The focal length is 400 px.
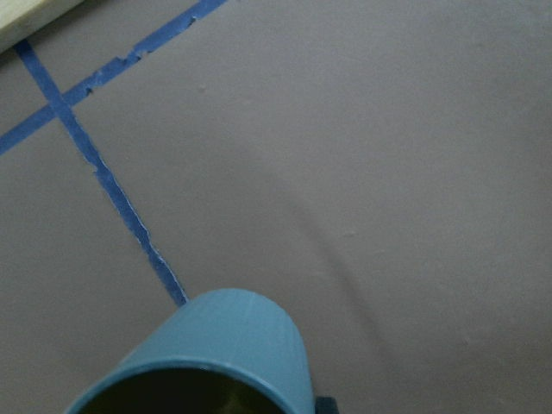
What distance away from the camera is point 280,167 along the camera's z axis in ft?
0.79

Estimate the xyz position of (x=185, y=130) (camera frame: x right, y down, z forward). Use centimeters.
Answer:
(-5.6, -4.6, 24.3)

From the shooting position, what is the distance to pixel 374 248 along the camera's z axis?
23.8cm

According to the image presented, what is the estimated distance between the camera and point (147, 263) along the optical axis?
0.24m

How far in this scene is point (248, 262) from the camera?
0.790 ft

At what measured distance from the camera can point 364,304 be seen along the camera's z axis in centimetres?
23.7

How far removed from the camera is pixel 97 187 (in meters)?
0.24

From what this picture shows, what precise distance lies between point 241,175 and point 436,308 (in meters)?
0.14

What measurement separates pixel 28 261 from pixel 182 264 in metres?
0.10

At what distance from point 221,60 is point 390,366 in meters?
0.21

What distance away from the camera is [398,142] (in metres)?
0.24

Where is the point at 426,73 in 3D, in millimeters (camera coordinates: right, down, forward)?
(89, -78, 237)

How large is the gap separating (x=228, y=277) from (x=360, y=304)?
0.265ft

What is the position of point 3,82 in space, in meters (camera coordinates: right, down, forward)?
(-0.171, -0.077, 0.248)

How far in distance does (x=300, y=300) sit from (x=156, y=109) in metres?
0.15

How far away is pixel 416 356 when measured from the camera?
23.5 cm

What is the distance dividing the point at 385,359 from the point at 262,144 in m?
0.15

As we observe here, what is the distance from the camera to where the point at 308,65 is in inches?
9.46
